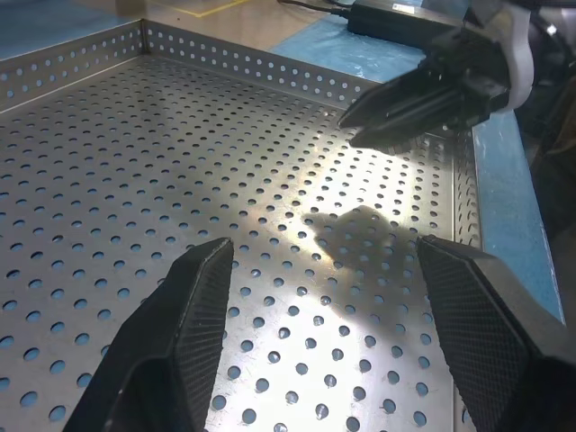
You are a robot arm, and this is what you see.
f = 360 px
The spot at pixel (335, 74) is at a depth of 38.4cm.
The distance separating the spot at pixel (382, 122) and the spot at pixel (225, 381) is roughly 18.5cm.
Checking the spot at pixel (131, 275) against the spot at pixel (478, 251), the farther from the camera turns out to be the spot at pixel (131, 275).
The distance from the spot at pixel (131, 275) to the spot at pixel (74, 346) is 4.6cm.
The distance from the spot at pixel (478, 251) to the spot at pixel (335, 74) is 34.3cm.
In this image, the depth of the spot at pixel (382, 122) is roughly 24.0cm.
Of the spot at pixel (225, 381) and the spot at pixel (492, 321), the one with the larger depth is the spot at pixel (225, 381).
